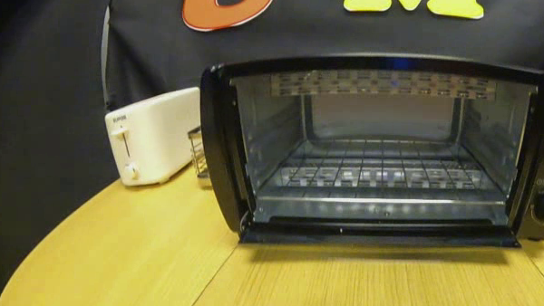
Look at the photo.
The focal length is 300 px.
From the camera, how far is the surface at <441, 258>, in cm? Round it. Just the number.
19
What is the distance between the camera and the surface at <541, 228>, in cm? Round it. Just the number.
15
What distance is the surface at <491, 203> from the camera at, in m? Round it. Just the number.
0.19
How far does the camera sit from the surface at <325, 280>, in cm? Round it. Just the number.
20
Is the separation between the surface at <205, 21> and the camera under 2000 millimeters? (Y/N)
Y.
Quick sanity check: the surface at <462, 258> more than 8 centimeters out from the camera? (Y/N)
Y.
